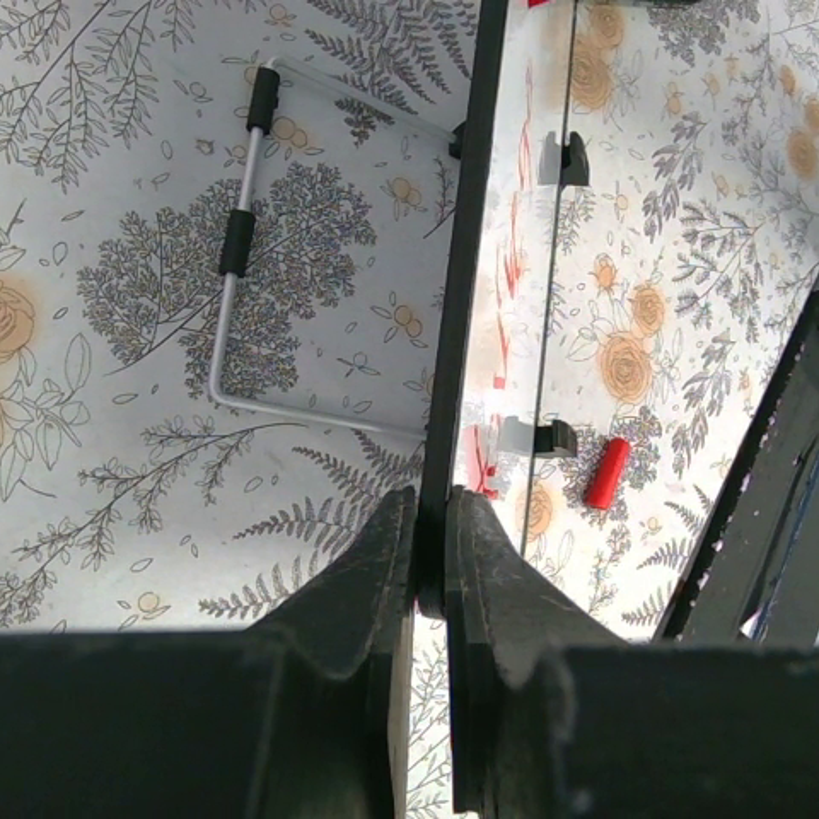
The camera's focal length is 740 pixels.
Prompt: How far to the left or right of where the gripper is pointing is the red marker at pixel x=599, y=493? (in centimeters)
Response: Right 8.2 cm.

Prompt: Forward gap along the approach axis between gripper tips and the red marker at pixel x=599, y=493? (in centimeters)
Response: About 14.0 cm.

